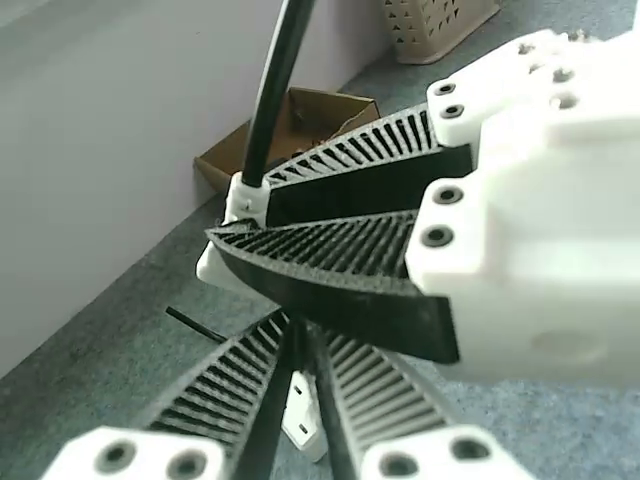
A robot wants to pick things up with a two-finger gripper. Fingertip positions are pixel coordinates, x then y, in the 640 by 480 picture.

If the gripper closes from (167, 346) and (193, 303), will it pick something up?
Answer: Yes

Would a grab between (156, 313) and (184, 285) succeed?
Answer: No

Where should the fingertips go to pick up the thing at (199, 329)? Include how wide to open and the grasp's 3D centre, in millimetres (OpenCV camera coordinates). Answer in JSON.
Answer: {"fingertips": [[184, 342], [205, 314]], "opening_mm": 28, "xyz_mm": [-101, 72, 368]}

